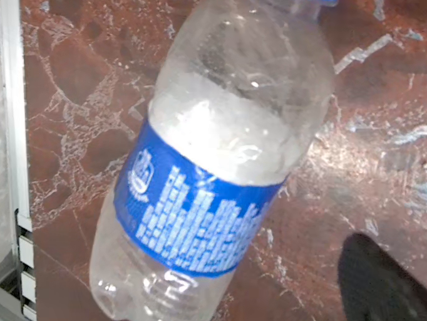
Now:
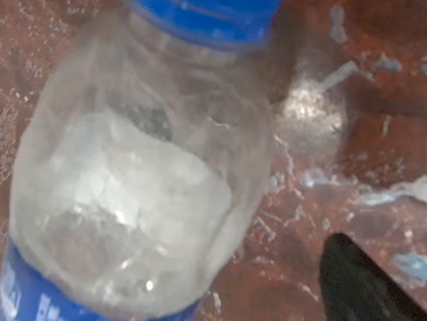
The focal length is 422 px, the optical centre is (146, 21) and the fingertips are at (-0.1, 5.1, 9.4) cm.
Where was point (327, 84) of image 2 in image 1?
[369, 51]
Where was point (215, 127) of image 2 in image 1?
[301, 59]
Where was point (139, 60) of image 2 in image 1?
[253, 10]
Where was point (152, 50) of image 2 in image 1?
[263, 3]
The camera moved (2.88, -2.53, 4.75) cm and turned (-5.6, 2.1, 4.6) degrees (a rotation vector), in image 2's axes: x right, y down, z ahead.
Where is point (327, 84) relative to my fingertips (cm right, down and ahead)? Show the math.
Same point in image 1: (369, 51)
Lens distortion: small
Without the rotation = (369, 51) rotated by (5.6, -2.1, -4.6) degrees = (350, -7)
Shift in y = -7 - 84 = -91 px
Pixels from centre = -7 - 21 = -28 px
Depth = (focal length * move down - pixels from centre * move ahead) / shift = (422 * (-2.53) - (-28) * 4.75) / (-91) = (-1067.66 - (-133)) / (-91) = -934.66 / (-91) = 10.3 cm
Right of the camera = (x - centre x) * depth / focal length = (327 - 146) * 10.3 / 422 = 4.4 cm
Down from the camera = (y - centre y) * depth / focal length = (84 - 21) * 10.3 / 422 = 1.5 cm
Offset = (right, down, depth) - fingertips = (4.4, 1.5, 10.3) - (-0.1, 5.1, 9.4) = (4.5, -3.6, 0.9) cm
If I closed now, would that point be between the fingertips? no
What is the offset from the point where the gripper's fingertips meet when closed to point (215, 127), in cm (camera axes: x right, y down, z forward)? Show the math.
Same point in image 1: (301, 59)
Lens distortion: small
Without the rotation = (301, 59) rotated by (5.6, -2.1, -4.6) degrees = (284, 6)
Shift in y = 6 - 127 = -121 px
Pixels from centre = 6 - 21 = -15 px
Depth = (focal length * move down - pixels from centre * move ahead) / shift = (422 * (-2.53) - (-15) * 4.75) / (-121) = (-1067.66 - (-71.25)) / (-121) = -996.41 / (-121) = 8.2 cm
Right of the camera = (x - centre x) * depth / focal length = (215 - 146) * 8.2 / 422 = 1.3 cm
Down from the camera = (y - centre y) * depth / focal length = (127 - 21) * 8.2 / 422 = 2.1 cm
Offset = (right, down, depth) - fingertips = (1.3, 2.1, 8.2) - (-0.1, 5.1, 9.4) = (1.4, -3.0, -1.2) cm
If I closed now, would that point be between the fingertips? no
